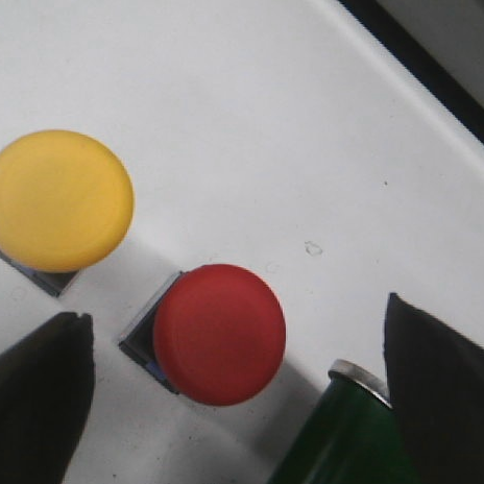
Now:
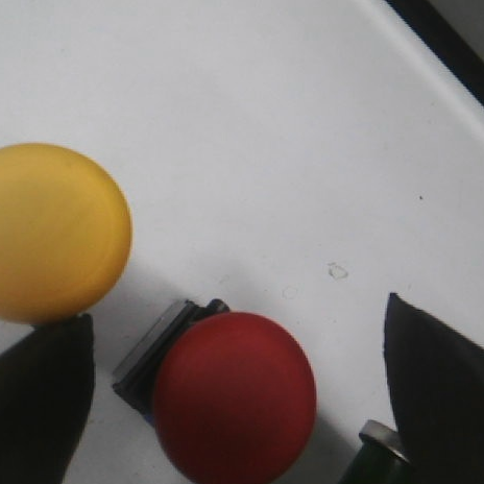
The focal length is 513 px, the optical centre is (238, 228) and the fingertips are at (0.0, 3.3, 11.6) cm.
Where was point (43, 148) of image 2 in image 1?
[62, 133]
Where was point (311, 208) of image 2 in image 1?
[289, 194]
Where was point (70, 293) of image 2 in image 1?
[83, 249]
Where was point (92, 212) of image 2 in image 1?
[102, 183]
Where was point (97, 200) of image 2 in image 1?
[106, 174]
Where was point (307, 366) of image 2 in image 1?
[279, 309]
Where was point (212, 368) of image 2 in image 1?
[200, 305]
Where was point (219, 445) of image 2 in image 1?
[205, 365]
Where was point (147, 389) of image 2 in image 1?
[148, 339]
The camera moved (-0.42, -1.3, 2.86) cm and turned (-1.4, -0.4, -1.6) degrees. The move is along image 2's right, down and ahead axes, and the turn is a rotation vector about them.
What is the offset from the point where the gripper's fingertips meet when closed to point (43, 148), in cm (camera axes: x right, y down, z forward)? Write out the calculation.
Same point in image 1: (62, 133)
Lens distortion: small
Without the rotation = (62, 133) rotated by (1.4, 0.4, 1.6) degrees = (68, 115)
Shift in y = 115 - 148 = -33 px
Pixels from centre = 115 - 228 = -113 px
Depth = (focal length · move down - pixels from centre · move ahead) / shift = (513 · (-1.3) - (-113) · 2.86) / (-33) = (-666.9 - (-323.18)) / (-33) = -343.72 / (-33) = 10.4 cm
Right of the camera = (x - centre x) · depth / focal length = (43 - 238) · 10.4 / 513 = -4.0 cm
Down from the camera = (y - centre y) · depth / focal length = (148 - 228) · 10.4 / 513 = -1.6 cm
From the fingertips = (right, down, depth) - fingertips = (-4.0, -1.6, 10.4) - (0.0, 3.3, 11.6) = (-4.0, -4.9, -1.2) cm
Is that point where the fingertips would close? no
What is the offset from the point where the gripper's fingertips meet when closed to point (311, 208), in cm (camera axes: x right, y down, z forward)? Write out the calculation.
Same point in image 1: (289, 194)
Lens distortion: small
Without the rotation = (289, 194) rotated by (1.4, 0.4, 1.6) degrees = (294, 183)
Shift in y = 183 - 208 = -25 px
Pixels from centre = 183 - 228 = -45 px
Depth = (focal length · move down - pixels from centre · move ahead) / shift = (513 · (-1.3) - (-45) · 2.86) / (-25) = (-666.9 - (-128.7)) / (-25) = -538.2 / (-25) = 21.5 cm
Right of the camera = (x - centre x) · depth / focal length = (311 - 238) · 21.5 / 513 = 3.1 cm
Down from the camera = (y - centre y) · depth / focal length = (208 - 228) · 21.5 / 513 = -0.8 cm
From the fingertips = (right, down, depth) - fingertips = (3.1, -0.8, 21.5) - (0.0, 3.3, 11.6) = (3.1, -4.1, 9.9) cm
Is that point where the fingertips would close? no
